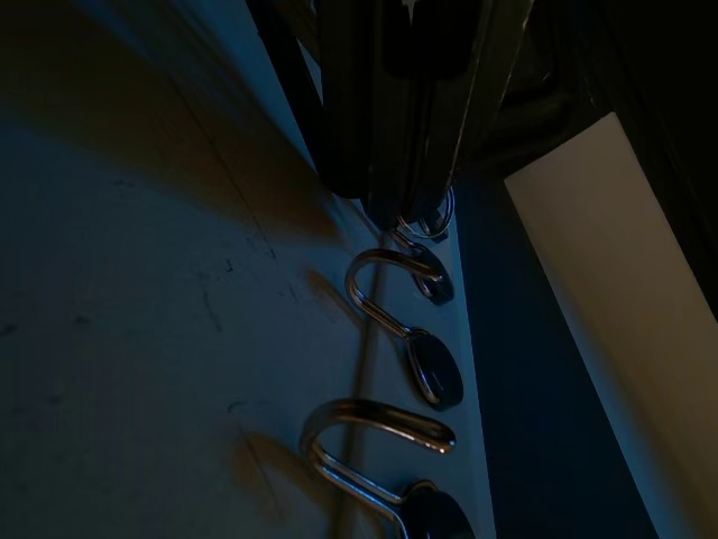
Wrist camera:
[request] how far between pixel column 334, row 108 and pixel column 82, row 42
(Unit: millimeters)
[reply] I get 50 mm.
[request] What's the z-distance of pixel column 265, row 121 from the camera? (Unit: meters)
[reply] Maybe 0.112 m.
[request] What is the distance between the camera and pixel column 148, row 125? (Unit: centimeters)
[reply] Roughly 8.3 cm.
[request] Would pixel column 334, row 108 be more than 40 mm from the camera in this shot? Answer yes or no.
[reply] Yes
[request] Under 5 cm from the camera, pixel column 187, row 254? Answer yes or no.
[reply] No
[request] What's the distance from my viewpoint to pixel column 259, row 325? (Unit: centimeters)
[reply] Depth: 7.9 cm.
